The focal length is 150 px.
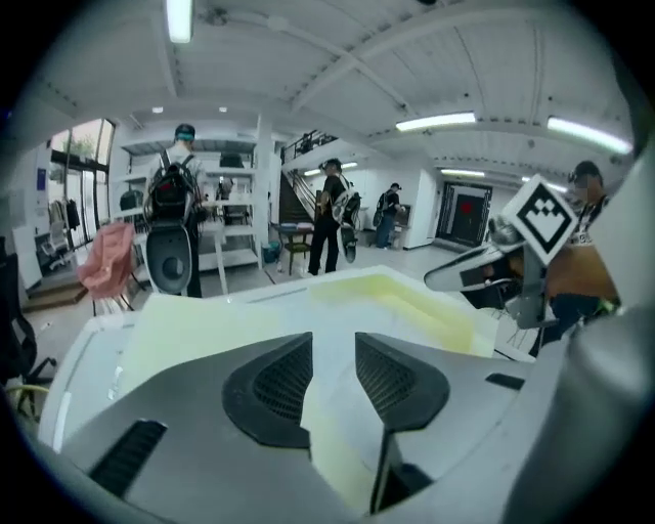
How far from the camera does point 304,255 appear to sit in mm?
2876

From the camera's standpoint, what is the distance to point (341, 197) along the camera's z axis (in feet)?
5.401

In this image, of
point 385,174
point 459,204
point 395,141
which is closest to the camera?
point 395,141

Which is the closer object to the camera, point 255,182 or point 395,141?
point 255,182

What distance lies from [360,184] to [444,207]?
365.7 cm

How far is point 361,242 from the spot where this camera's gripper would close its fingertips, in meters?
4.266

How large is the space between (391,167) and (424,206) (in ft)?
4.970

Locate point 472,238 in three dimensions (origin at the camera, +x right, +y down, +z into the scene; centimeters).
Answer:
(626.2, -91.3, 542.6)

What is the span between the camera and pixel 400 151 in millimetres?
3634

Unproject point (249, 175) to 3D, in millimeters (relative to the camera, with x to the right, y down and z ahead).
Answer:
(-1201, -1230, 1938)

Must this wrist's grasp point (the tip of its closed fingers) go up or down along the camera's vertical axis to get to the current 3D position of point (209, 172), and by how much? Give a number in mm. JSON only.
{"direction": "up", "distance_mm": 1131}

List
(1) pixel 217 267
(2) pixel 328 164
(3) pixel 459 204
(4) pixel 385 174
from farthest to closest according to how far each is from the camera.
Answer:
1. (3) pixel 459 204
2. (4) pixel 385 174
3. (1) pixel 217 267
4. (2) pixel 328 164

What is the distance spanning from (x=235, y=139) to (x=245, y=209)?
81.63 inches

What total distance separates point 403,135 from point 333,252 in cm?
294.1

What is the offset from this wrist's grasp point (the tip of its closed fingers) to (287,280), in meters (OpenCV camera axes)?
(-0.605, 0.237, 1.912)

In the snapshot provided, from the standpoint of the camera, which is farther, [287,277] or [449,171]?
[449,171]

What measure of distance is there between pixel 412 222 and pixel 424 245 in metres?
1.651

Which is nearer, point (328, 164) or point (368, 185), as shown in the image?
point (328, 164)

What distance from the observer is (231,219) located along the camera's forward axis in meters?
3.361

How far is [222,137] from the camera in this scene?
1353 millimetres

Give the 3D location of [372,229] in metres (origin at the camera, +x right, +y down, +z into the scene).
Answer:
(1.330, -0.975, 4.909)

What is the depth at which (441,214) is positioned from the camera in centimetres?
537.1

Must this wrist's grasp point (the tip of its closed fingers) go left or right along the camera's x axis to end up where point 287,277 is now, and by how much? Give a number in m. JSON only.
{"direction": "left", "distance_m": 0.627}

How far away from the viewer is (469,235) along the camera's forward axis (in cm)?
550.2

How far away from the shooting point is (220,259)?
1.381 meters

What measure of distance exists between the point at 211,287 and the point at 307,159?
16.867 feet

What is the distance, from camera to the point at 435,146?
9.196ft
